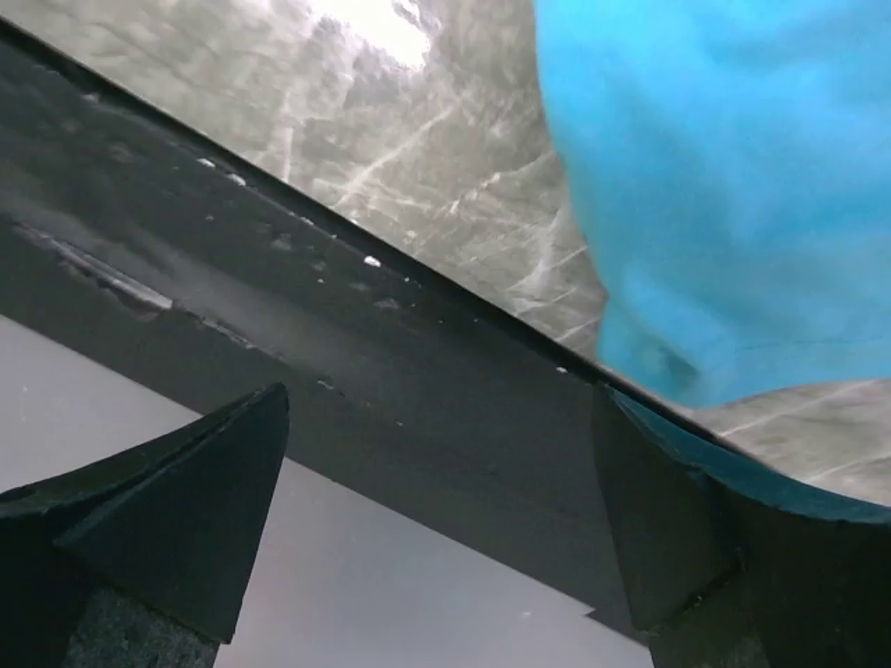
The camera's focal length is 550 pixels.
### Along the tool's pointing axis, how far past the tip is the teal cloth located at (719,125)? (Unit: cm) Reply in plain English.
Close to 4.6cm.

### how far left or right do the fingers have to go to be in line with the teal cloth located at (719,125)
(Unit: cm) Reply in plain English.
It comes to 7.1cm right.

